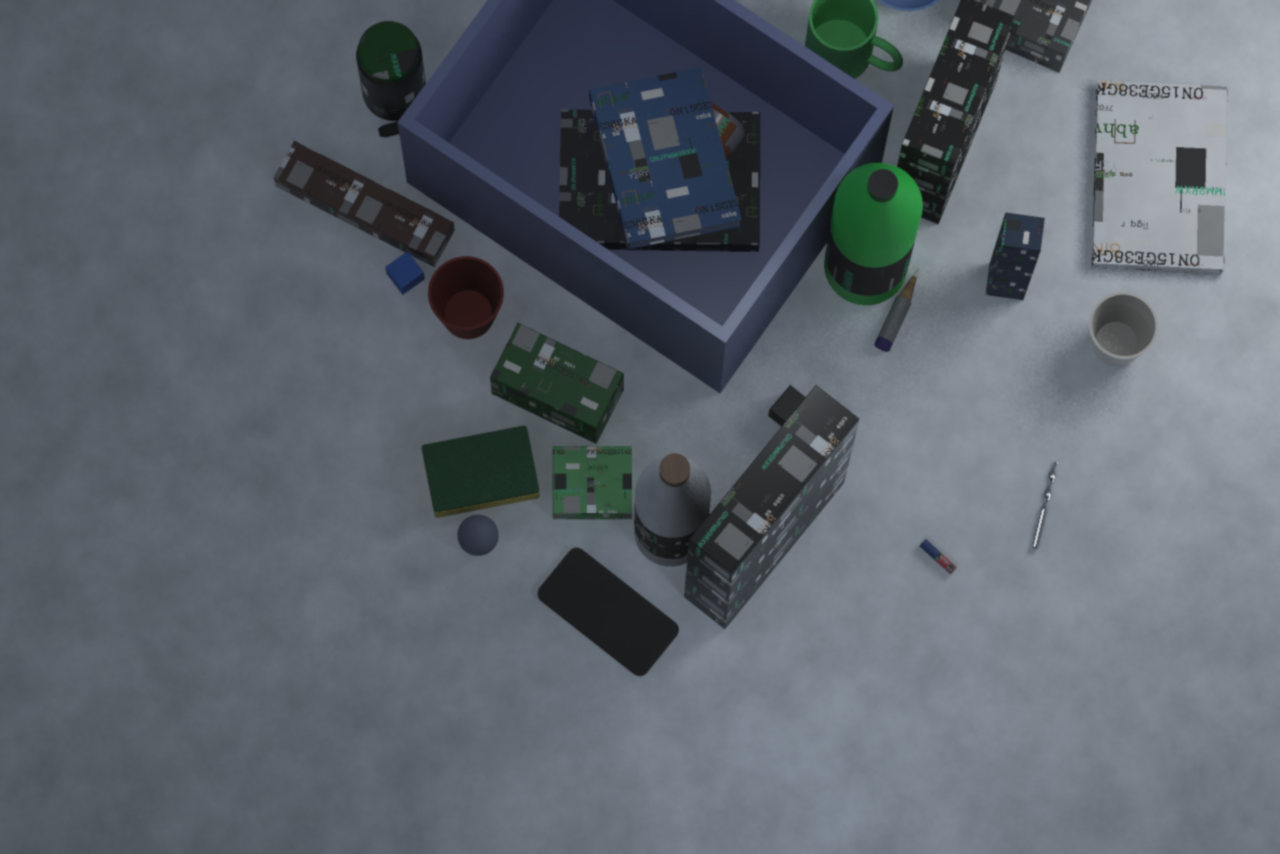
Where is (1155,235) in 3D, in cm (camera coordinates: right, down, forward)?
(53.9, -20.0, 485.7)

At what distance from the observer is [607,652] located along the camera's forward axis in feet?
15.65

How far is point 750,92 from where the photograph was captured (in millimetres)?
4908

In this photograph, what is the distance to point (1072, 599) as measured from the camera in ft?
15.72

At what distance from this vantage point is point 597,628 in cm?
477.3

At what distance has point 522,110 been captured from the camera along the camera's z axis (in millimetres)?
4902

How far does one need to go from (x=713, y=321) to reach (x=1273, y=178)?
669 millimetres

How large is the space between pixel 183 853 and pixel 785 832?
2.011 ft

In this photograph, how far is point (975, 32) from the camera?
4.69 m

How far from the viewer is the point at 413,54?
15.626 feet

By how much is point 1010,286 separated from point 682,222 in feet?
1.17

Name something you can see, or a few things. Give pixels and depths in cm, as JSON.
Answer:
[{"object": "box", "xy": [769, 507], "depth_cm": 450.6}, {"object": "cup", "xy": [466, 296], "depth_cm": 485.5}]

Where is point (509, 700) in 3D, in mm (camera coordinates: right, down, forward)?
(-134, 280, 4764)

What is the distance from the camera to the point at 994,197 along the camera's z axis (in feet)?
16.03

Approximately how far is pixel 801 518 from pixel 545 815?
0.40m
